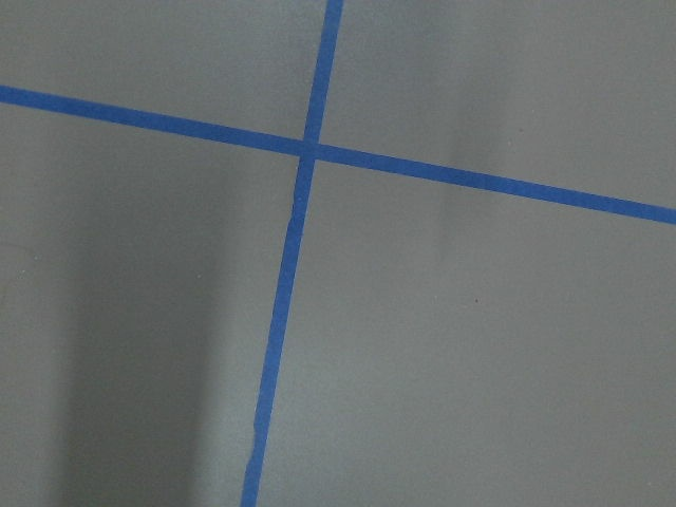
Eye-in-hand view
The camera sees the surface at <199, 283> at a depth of 0.31 metres.
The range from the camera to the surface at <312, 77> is 0.31 metres.
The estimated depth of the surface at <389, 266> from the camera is 0.32 metres.
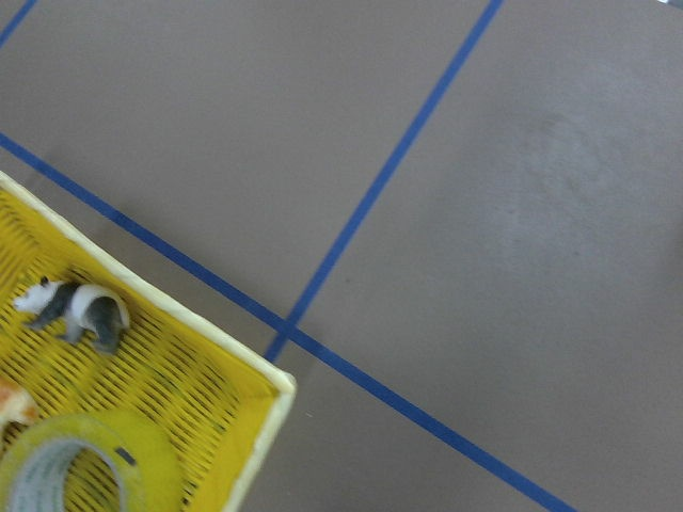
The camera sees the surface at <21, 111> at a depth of 0.45 metres.
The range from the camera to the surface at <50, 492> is 0.35 metres.
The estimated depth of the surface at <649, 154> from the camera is 0.39 metres.
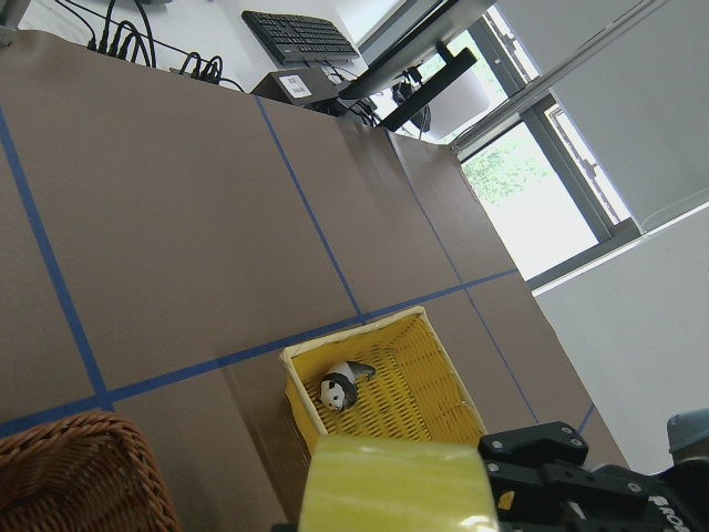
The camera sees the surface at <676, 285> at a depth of 2.24 metres.
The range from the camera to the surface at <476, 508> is 0.13 metres.
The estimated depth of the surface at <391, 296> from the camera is 0.85 metres.
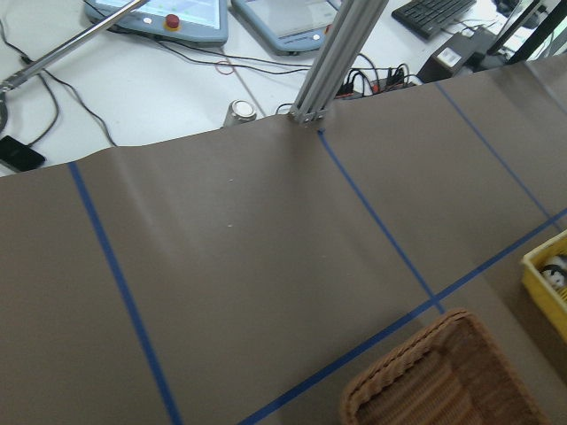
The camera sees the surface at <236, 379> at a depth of 0.48 metres.
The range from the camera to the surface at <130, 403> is 0.43 metres.
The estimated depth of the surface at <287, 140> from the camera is 0.71 metres.
